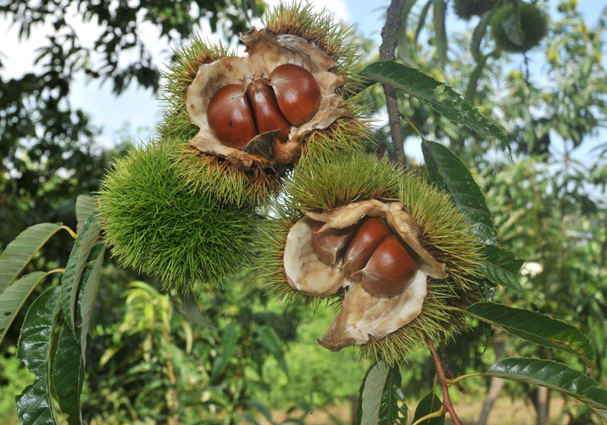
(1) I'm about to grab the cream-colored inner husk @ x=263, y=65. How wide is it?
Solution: 7.2 cm
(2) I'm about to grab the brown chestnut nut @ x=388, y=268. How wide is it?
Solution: 2.4 cm
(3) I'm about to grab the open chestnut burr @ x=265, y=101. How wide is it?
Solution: 7.5 cm
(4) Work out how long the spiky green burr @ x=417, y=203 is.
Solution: 9.3 cm
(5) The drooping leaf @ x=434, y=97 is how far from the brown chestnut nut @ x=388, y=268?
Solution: 9.0 cm
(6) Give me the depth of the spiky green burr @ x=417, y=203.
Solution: 34.4 cm
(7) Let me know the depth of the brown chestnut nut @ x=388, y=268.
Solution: 34.6 cm
